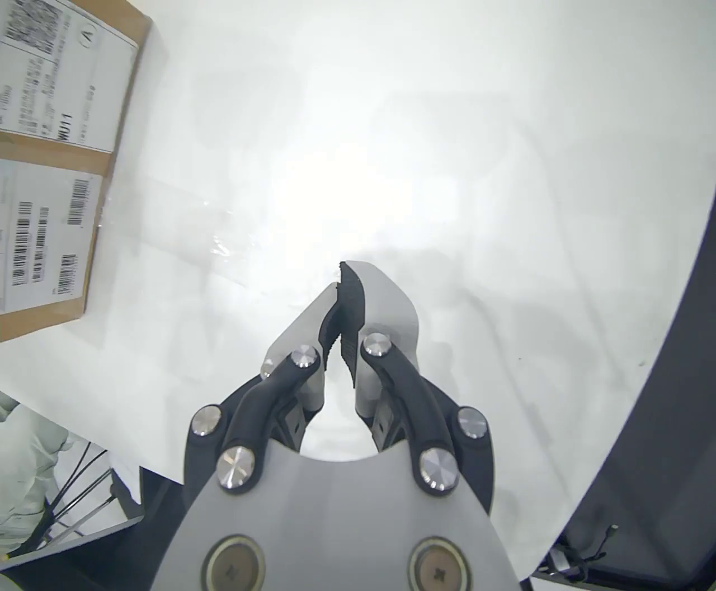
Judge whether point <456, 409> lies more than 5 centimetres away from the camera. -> yes
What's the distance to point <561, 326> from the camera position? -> Around 14.2 centimetres.
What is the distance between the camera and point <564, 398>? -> Estimated at 14.9 centimetres.
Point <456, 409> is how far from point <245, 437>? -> Around 5.6 centimetres.
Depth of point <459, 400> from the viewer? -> Somewhere near 16.3 centimetres.
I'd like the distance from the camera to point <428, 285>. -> 15.4 centimetres, roughly.
